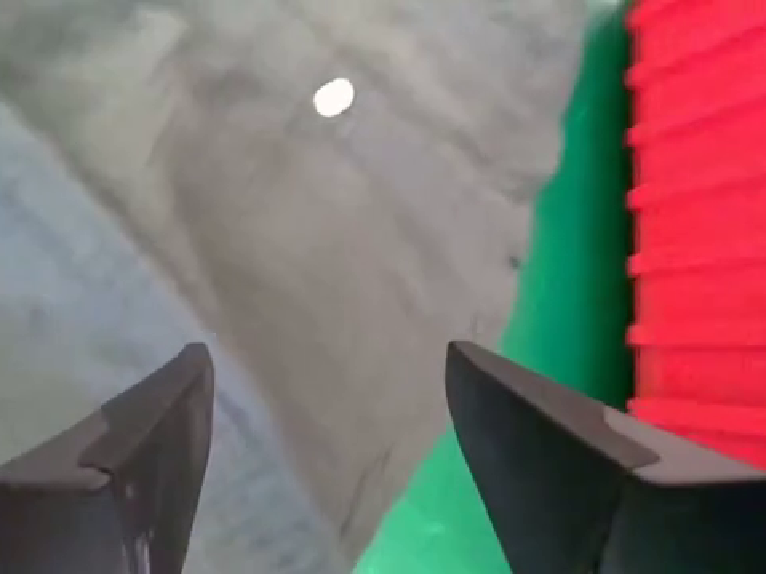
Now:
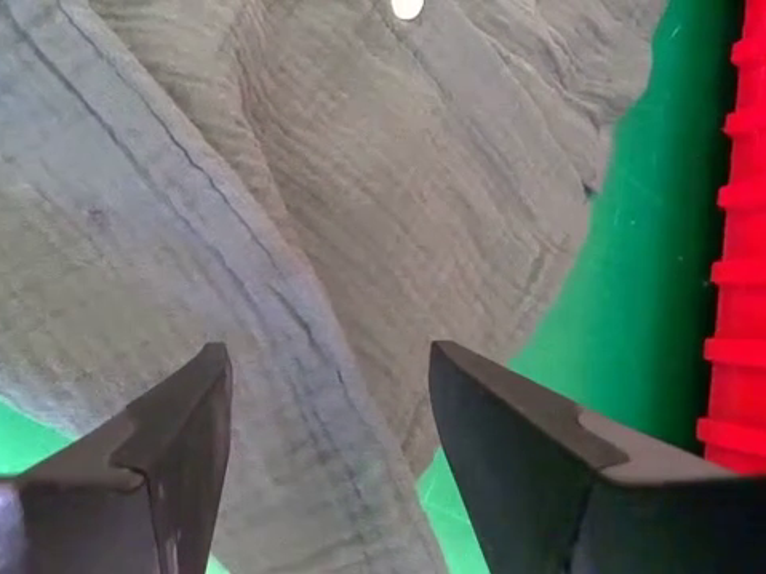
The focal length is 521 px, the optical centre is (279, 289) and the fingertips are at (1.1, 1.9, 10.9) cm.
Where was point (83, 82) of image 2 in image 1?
[22, 188]
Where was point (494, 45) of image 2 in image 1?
[418, 134]
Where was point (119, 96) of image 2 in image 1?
[56, 201]
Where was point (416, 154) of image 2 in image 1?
[348, 236]
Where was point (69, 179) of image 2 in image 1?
[9, 280]
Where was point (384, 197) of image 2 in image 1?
[318, 280]
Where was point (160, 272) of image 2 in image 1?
[96, 365]
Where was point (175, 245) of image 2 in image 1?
[112, 339]
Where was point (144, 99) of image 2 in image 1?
[80, 204]
